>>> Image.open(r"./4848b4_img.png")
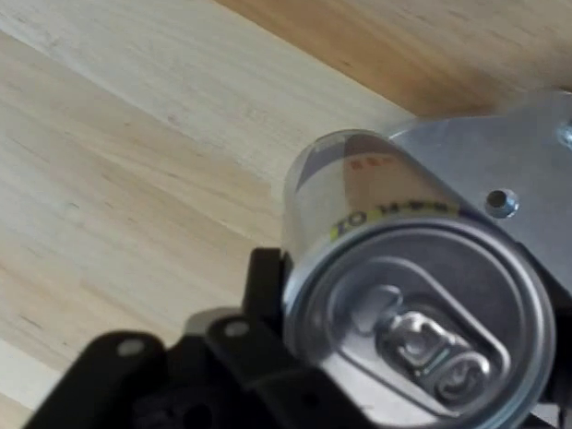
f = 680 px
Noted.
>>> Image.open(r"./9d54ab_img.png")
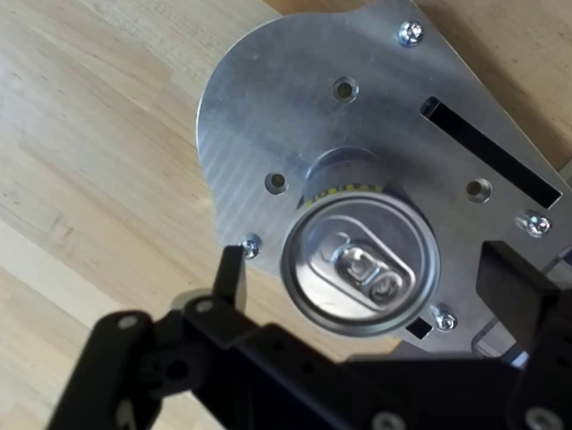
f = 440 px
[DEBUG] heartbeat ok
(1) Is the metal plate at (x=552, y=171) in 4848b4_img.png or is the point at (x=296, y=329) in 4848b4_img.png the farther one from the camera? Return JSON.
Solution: {"answer": "metal plate at (x=552, y=171) in 4848b4_img.png"}
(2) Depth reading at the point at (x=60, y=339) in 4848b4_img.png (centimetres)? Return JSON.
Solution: {"answer_cm": 40.2}
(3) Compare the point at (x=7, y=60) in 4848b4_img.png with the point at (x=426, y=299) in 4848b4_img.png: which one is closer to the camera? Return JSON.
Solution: {"answer": "point at (x=426, y=299) in 4848b4_img.png"}
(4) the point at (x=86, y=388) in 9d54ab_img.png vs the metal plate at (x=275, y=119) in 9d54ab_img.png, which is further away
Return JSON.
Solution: {"answer": "metal plate at (x=275, y=119) in 9d54ab_img.png"}
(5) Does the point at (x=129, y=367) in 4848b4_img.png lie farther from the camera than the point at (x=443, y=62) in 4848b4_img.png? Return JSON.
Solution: {"answer": false}
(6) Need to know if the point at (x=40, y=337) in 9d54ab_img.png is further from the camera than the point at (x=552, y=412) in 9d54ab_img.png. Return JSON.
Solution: {"answer": true}
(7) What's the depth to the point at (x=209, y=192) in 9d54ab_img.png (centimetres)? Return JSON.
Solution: {"answer_cm": 30.5}
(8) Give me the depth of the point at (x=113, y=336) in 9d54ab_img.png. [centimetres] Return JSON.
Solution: {"answer_cm": 10.2}
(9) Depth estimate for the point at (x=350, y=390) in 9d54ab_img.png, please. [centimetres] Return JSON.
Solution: {"answer_cm": 7.7}
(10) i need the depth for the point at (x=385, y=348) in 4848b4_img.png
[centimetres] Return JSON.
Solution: {"answer_cm": 13.6}
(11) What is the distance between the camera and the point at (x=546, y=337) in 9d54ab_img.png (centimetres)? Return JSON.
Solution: {"answer_cm": 9.6}
